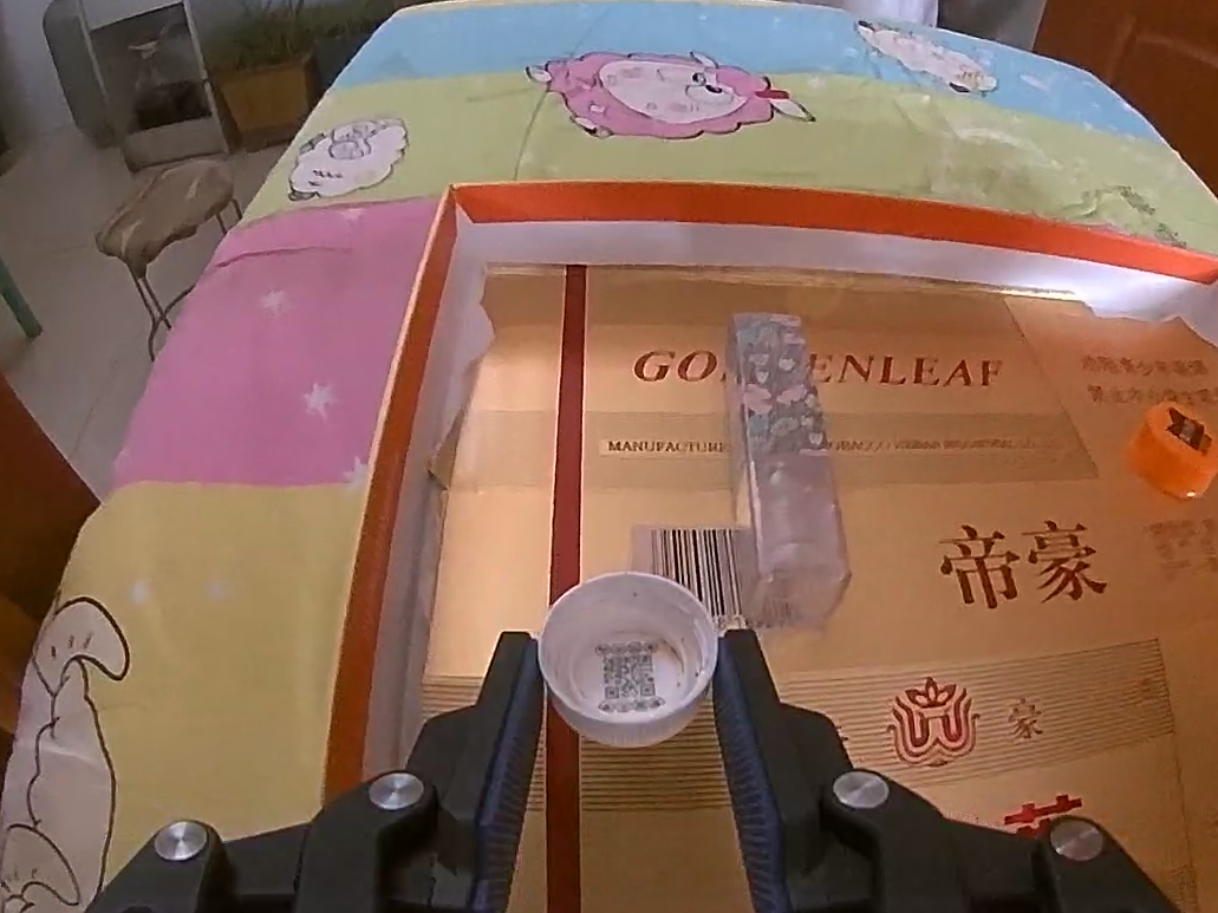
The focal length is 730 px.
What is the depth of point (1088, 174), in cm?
30.7
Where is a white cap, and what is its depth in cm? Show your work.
Location: (627, 644)
Opposite edges: (597, 740), (653, 575)
Apparent size = sqrt((653 - 597)^2 + (740 - 575)^2) = 174 px
True size ≈ 3.0 cm
Depth = focal length * true size / apparent size = 730 * 3.0 / 174 = 12.6 cm
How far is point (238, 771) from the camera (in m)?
0.126
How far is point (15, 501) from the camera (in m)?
0.138
